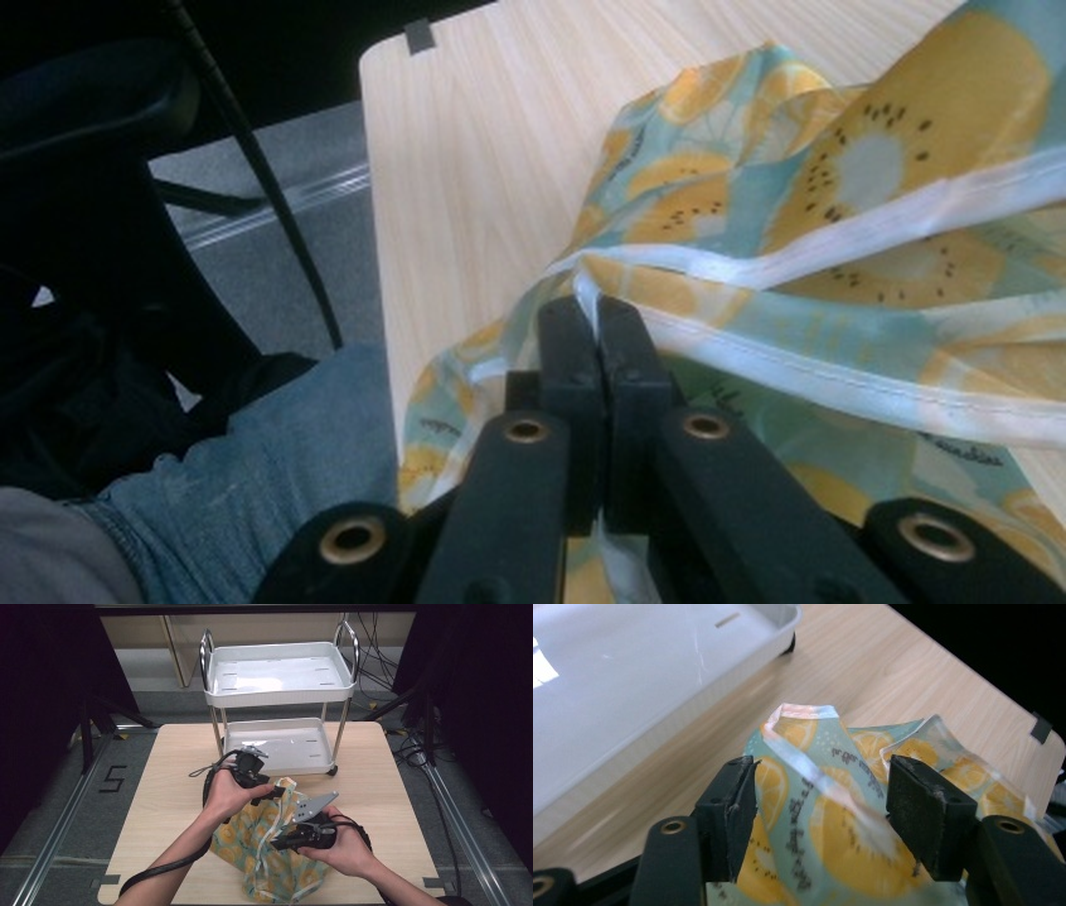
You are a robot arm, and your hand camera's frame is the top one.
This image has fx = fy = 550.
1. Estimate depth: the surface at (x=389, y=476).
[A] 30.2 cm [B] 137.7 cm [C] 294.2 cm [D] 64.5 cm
A
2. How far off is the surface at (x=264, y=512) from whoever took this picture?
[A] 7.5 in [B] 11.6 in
B
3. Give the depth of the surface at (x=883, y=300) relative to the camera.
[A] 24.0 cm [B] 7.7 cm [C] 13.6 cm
C
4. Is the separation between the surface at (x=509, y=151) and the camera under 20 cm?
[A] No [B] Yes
A
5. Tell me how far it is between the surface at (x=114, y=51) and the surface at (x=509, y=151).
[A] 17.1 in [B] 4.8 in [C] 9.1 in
C
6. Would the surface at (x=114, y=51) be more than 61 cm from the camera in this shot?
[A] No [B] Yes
A
